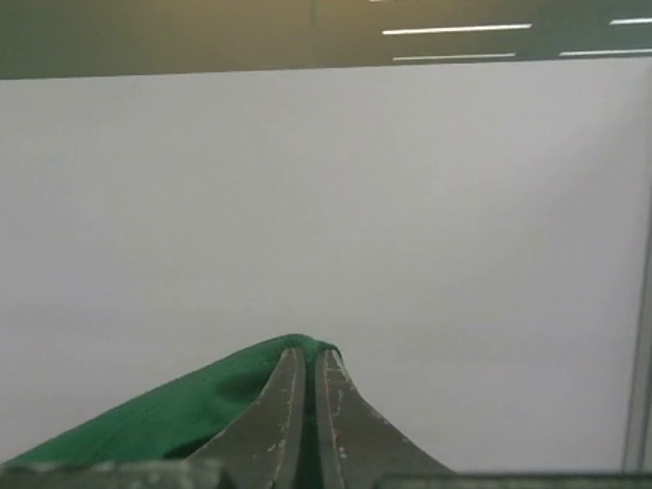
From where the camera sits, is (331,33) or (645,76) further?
(645,76)

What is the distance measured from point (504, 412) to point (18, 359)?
2.689 ft

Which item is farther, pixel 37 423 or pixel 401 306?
pixel 37 423

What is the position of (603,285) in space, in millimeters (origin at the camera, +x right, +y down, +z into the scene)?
(388, 58, 806)

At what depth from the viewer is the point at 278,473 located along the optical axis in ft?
0.236

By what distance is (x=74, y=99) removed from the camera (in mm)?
916

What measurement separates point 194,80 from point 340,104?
0.738 feet

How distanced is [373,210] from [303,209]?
0.104m

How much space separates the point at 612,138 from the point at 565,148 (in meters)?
0.061

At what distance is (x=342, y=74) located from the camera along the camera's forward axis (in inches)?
33.25

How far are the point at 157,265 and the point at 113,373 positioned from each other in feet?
0.680

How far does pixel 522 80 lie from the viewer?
2.639 feet

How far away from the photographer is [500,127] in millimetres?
815

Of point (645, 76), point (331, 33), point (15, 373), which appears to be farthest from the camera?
point (15, 373)

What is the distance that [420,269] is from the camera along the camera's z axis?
2.786ft

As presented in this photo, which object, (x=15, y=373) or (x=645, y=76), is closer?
(x=645, y=76)

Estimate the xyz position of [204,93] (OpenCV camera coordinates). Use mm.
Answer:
(-182, -224, 881)

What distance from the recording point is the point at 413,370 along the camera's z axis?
862mm

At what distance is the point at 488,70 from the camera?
2.659 feet

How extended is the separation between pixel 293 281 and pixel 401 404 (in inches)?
9.87

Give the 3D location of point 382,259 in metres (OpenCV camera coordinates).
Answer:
(0.083, 0.023, 0.858)

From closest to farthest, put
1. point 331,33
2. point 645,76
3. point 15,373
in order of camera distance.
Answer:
point 331,33, point 645,76, point 15,373

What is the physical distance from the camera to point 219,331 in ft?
2.993
